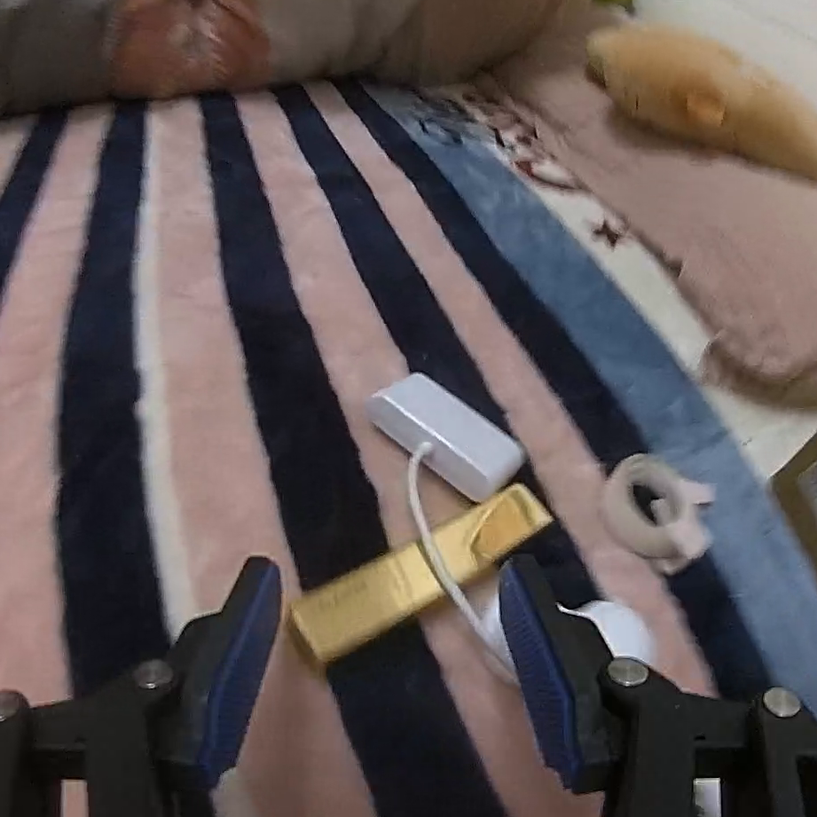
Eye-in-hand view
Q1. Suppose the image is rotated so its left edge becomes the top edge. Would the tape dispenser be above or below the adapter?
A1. below

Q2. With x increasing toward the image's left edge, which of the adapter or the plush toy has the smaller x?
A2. the plush toy

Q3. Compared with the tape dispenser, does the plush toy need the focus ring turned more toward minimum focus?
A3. no

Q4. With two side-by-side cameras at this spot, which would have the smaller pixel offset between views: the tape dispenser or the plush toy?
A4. the plush toy

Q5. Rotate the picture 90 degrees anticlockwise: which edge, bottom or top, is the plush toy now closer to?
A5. top

